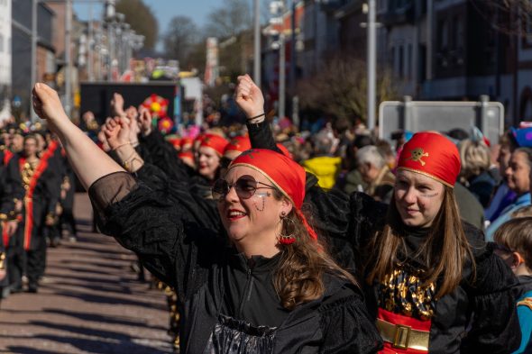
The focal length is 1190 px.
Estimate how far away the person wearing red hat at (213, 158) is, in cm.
809.4
